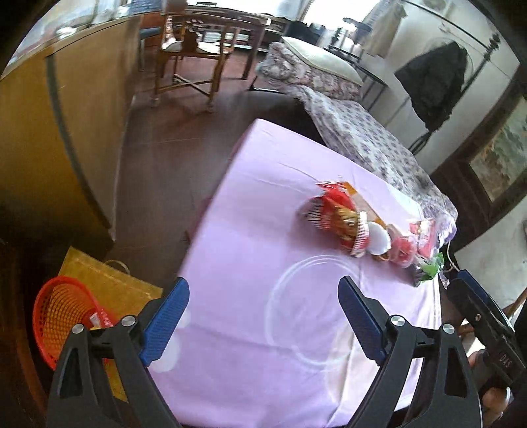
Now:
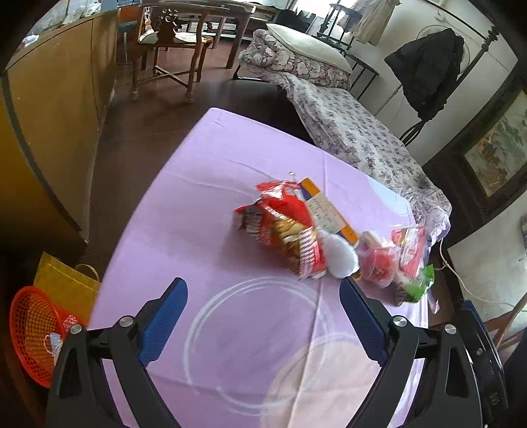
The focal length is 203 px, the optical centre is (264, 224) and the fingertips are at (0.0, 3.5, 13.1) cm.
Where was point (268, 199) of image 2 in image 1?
[330, 193]
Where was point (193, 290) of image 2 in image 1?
[269, 265]
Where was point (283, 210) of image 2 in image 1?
[340, 202]
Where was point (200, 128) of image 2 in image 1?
[253, 136]
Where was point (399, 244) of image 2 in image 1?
[416, 233]
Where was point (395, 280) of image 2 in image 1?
[414, 262]
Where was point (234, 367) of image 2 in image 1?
[304, 328]
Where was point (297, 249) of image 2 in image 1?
[355, 228]
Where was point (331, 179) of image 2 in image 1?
[360, 184]
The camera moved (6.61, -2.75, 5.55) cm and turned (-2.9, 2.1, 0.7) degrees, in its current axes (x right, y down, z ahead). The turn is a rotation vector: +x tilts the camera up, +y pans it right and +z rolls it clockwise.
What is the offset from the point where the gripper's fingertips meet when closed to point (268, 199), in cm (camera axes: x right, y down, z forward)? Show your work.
Match in image 1: (330, 193)
Lens distortion: small
Corrected for the turn = (330, 193) rotated by (2.9, -2.1, -0.7) degrees = (322, 182)
Disparity in x = 322 − 268 = 54 px
Pixels from centre = 322 − 264 = 58 px
Depth = (focal length × move right − pixels from centre × move ahead) / disparity = (203 × 6.61 − 58 × 5.55) / 54 = (1341.83 − 321.9) / 54 = 1019.93 / 54 = 18.9 cm
Right of the camera = (x − centre x) × depth / focal length = (268 − 264) × 18.9 / 203 = 0.4 cm
Down from the camera = (y − centre y) × depth / focal length = (199 − 224) × 18.9 / 203 = -2.3 cm
From the fingertips = (right, down, depth) − fingertips = (0.4, -2.3, 18.9) − (0.0, 3.5, 13.1) = (0.4, -5.8, 5.8) cm
Would the fingertips close on that exact spot? no
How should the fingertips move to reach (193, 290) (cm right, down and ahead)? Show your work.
Match in image 1: (269, 265)
Lens distortion: too large to triangulate
Estimated depth ≈ 17.3 cm
Right of the camera ≈ -6.6 cm
Down from the camera ≈ 6.1 cm
From the fingertips = (right, down, depth) − fingertips = (-6.6, 6.1, 17.3) − (0.0, 3.5, 13.1) = (-6.6, 2.6, 4.2) cm
Would the fingertips close on that exact spot? no
